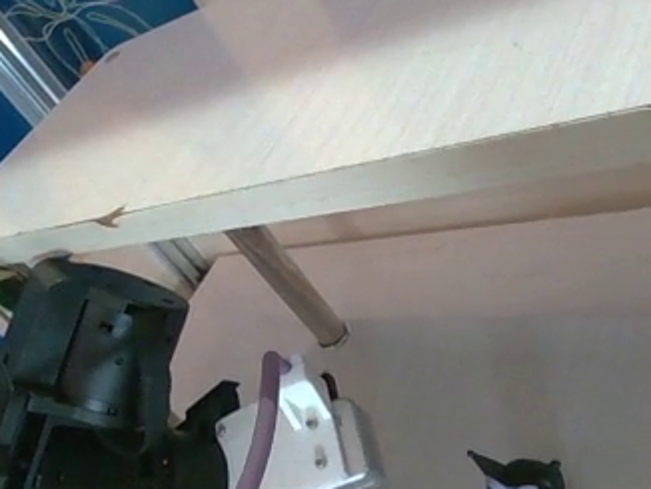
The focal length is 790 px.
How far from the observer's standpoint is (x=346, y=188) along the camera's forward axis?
23.1 cm

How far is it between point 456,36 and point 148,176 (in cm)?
12.9

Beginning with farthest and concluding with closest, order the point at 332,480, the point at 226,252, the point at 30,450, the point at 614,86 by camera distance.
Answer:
1. the point at 226,252
2. the point at 332,480
3. the point at 30,450
4. the point at 614,86

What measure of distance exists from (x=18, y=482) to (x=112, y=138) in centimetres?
16.2

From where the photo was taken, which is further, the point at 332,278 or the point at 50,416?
the point at 332,278

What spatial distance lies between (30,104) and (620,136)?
82.4cm

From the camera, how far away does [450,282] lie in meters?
0.729

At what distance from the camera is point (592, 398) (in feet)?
1.552

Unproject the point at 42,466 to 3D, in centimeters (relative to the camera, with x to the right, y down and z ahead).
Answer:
(-12.2, 9.5, 32.8)

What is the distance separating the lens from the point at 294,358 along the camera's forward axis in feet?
1.215

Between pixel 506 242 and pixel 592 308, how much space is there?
5.20 inches

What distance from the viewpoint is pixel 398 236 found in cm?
83.5

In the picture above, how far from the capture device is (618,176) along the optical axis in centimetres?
66.9

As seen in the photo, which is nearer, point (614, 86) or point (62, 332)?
point (614, 86)

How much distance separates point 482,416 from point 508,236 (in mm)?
266

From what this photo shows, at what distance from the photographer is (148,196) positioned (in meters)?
0.292

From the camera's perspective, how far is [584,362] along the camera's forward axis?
0.496 meters

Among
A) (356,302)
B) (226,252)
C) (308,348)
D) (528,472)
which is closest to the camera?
(528,472)

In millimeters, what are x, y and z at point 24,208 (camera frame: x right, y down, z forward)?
(-142, -17, 369)

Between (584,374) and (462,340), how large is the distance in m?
0.102

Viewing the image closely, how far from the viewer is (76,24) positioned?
0.815 metres

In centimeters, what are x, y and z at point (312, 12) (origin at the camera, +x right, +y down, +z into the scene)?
(-0.6, -10.0, 34.8)

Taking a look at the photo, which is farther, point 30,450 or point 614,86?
point 30,450
